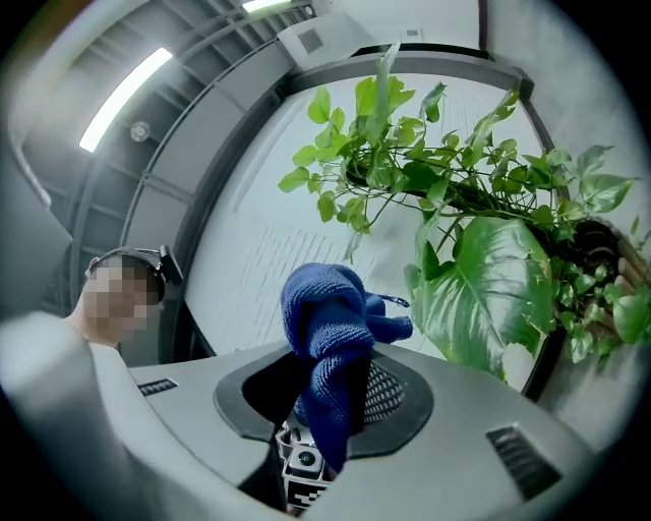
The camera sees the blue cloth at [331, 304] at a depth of 86 millimetres.
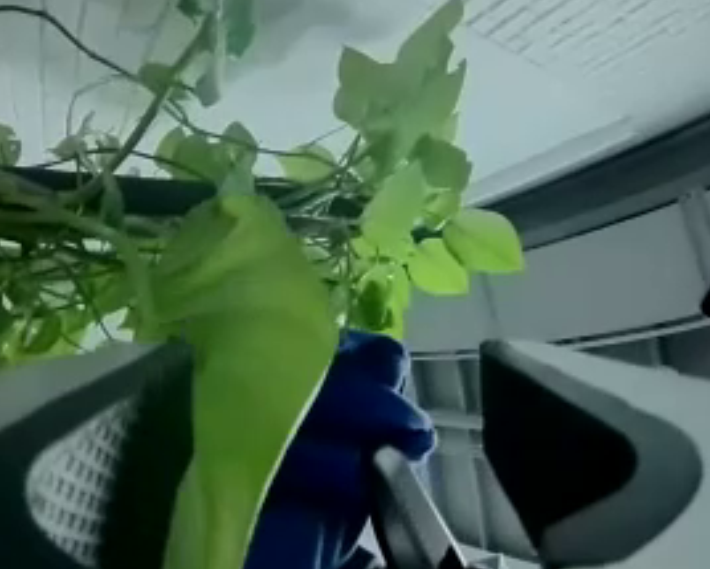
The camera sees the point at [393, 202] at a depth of 506 millimetres.
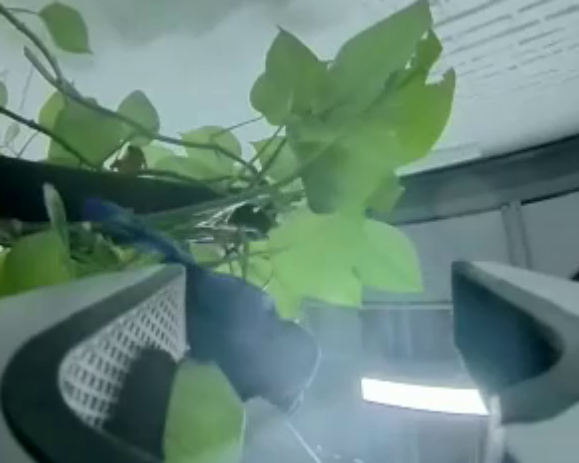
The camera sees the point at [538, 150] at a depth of 1710 millimetres.
